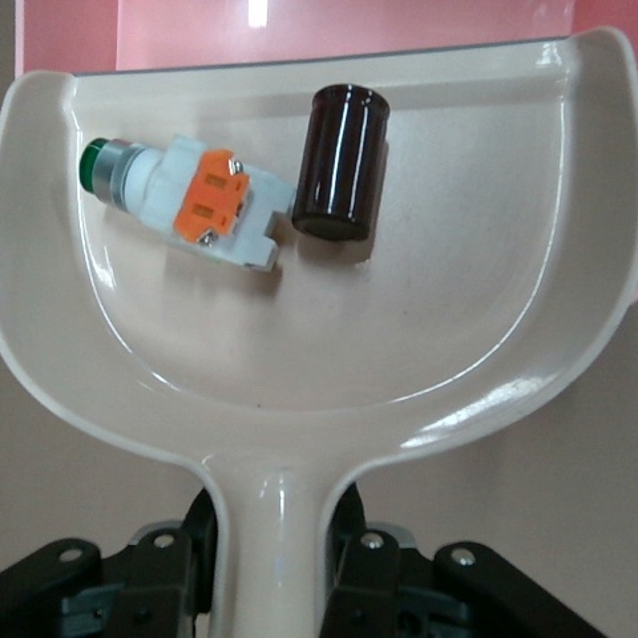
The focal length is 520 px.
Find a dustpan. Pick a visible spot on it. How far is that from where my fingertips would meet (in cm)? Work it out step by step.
Where the fingertips would meet: pixel (280, 519), depth ~ 16.4 cm
Dustpan: pixel (415, 346), depth ~ 19.4 cm
Ahead = object depth - fingertip depth = 19.4 - 16.4 = 3.0 cm
Right of the fingertips ~ 4.9 cm
Down from the fingertips ~ -5.4 cm
Total distance = sqrt(ahead**2 + right**2 + down**2) = sqrt(3.0**2 + 4.9**2 + (-5.4)**2) = 7.9 cm
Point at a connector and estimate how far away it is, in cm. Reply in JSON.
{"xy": [182, 200], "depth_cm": 19.2}
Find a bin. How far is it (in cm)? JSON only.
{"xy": [189, 29], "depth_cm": 33.8}
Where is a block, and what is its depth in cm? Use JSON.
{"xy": [342, 162], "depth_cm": 18.5}
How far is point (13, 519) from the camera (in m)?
0.375
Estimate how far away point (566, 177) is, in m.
0.191
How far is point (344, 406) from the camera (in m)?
0.187
